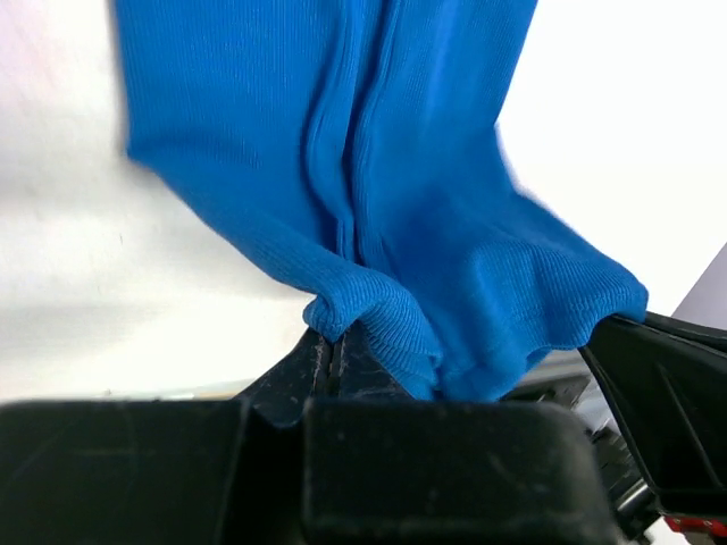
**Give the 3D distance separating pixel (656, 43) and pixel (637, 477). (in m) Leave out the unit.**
0.354

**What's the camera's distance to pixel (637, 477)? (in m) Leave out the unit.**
0.395

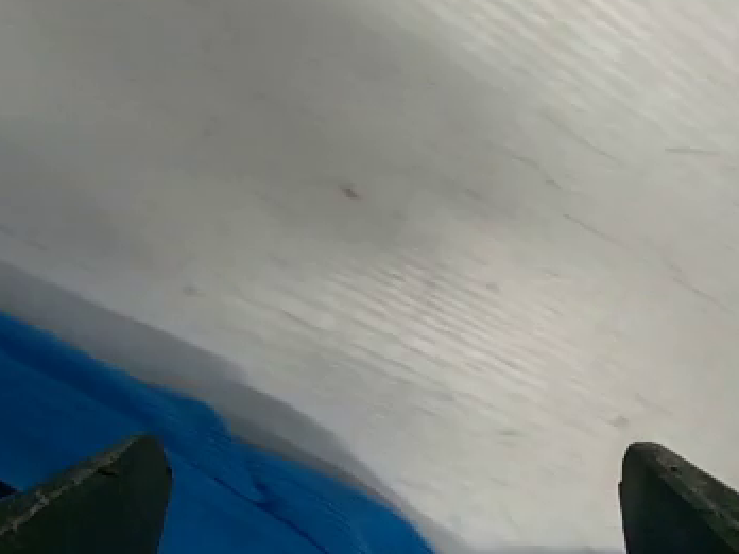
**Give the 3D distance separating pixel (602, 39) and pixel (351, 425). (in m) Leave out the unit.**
0.108

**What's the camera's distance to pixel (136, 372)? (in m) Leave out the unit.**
0.203

